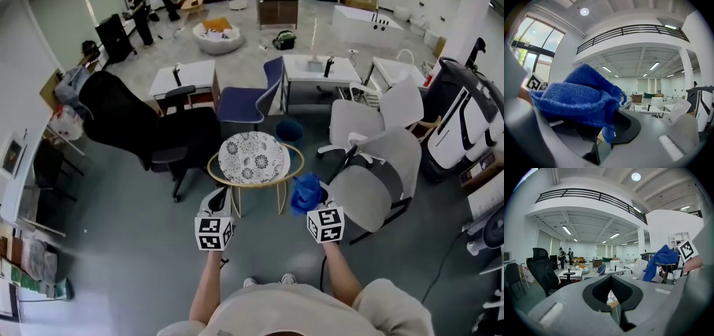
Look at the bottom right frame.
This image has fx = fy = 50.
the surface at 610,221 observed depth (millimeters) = 2008
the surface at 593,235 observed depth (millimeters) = 4076
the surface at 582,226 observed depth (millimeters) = 2581
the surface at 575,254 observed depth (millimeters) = 4539
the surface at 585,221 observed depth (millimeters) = 2142
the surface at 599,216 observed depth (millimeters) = 1808
